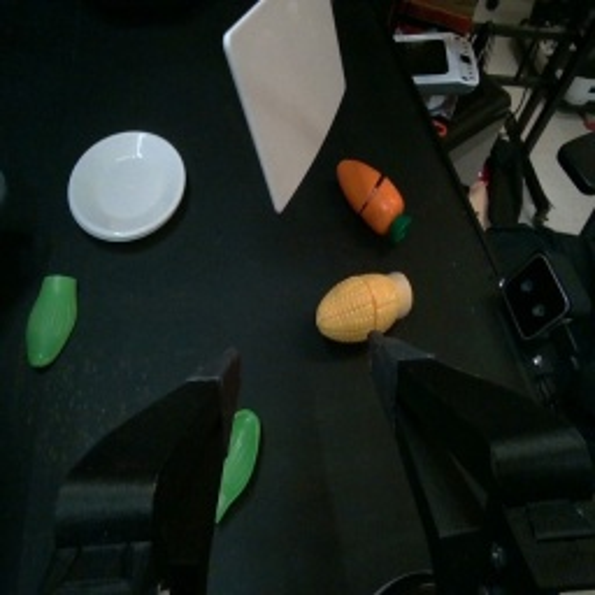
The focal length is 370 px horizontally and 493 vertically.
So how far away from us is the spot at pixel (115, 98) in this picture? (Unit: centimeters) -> 39.5
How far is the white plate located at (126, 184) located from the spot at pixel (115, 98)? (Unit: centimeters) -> 10.9
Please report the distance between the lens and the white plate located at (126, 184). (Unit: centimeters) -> 33.9
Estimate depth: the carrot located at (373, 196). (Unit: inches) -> 13.2
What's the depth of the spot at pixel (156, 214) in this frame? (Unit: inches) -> 12.6
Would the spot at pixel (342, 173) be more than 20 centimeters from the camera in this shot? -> yes
